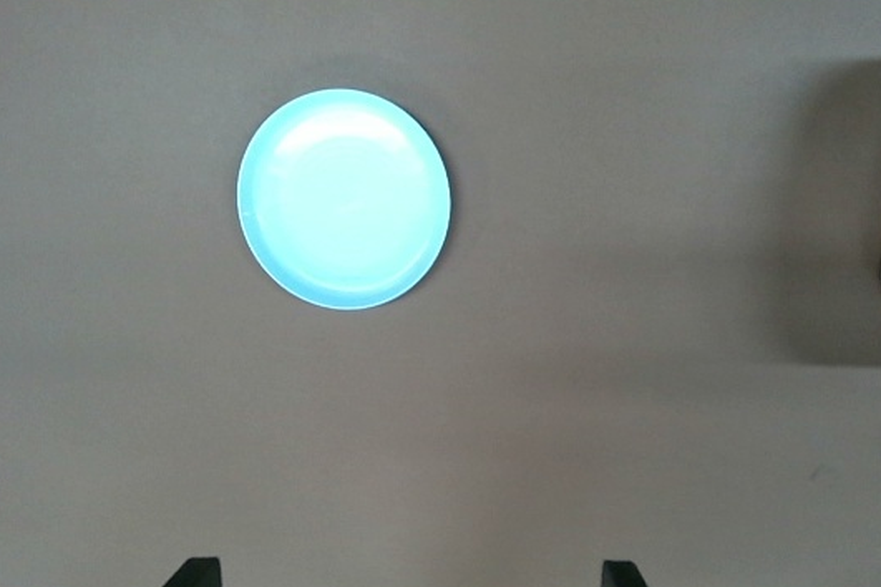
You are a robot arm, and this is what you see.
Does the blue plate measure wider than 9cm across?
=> yes
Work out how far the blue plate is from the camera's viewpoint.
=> 55.7cm
